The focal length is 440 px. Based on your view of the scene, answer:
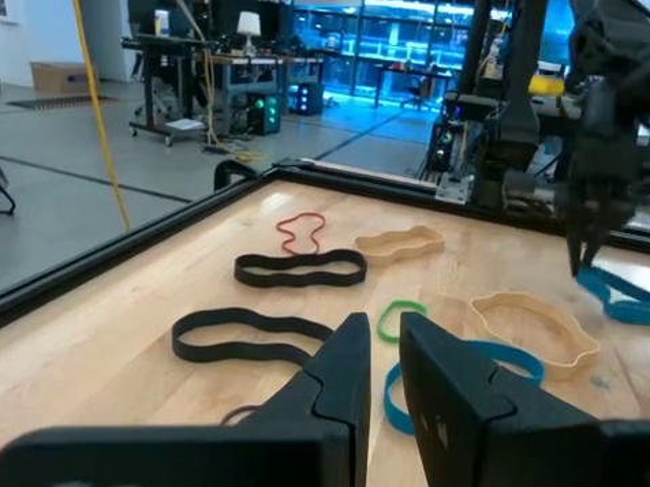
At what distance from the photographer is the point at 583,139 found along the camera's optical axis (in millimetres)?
416

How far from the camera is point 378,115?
195.87 inches

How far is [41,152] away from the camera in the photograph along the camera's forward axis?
11.607ft

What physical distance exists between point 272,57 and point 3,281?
340.9 centimetres

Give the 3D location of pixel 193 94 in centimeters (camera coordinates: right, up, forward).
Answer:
(-136.2, 154.2, 464.0)

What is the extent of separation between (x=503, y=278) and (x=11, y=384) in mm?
477

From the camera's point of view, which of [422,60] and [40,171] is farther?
[422,60]

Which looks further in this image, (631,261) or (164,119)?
(164,119)

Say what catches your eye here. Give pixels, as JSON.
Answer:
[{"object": "band", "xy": [631, 302]}]

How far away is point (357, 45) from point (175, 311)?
15.426 feet

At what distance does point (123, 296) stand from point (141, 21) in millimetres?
4512

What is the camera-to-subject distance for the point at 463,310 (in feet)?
1.452

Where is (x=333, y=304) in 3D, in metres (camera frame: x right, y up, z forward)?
(0.009, -0.059, 0.427)

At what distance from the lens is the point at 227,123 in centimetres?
470.9

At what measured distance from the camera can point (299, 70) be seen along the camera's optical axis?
189.91 inches

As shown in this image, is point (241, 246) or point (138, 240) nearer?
point (138, 240)

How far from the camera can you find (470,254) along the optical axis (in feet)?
1.878

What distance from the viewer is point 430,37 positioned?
442.1cm
